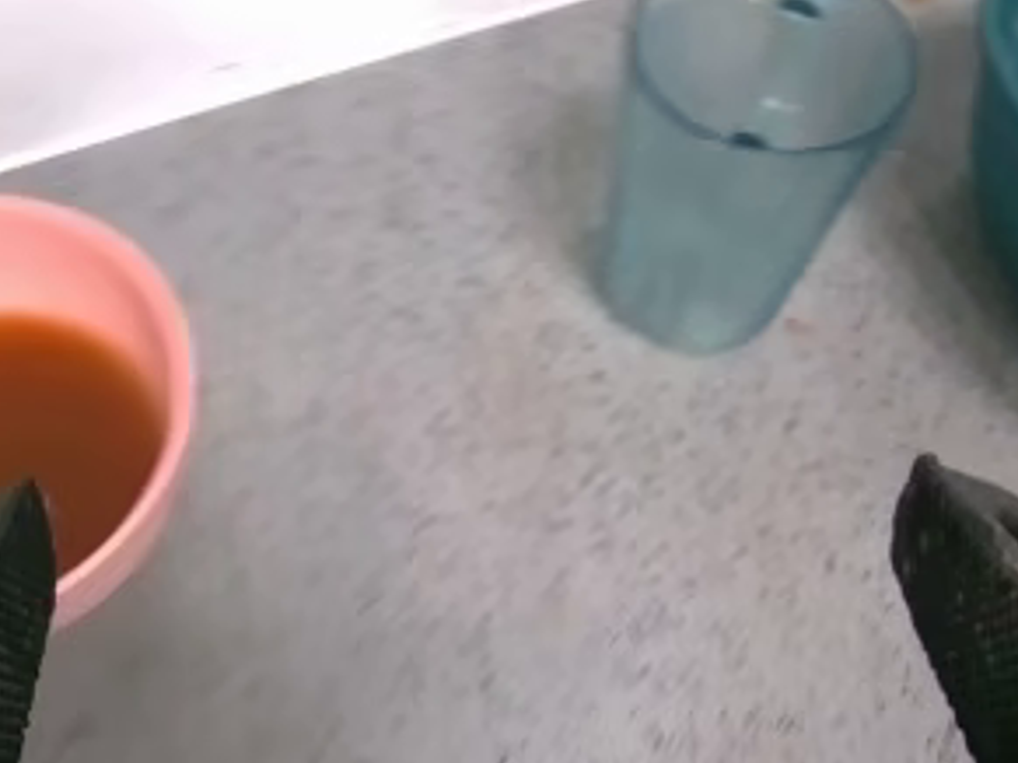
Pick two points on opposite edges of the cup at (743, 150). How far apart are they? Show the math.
Actual size ~ 7.1 cm
Endpoints: (615, 133), (865, 168)
Apparent size = sqrt((865 - 615)**2 + (168 - 133)**2) = 252 px
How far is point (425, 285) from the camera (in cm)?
42.1
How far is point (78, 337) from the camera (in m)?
0.378
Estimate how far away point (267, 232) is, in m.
0.432
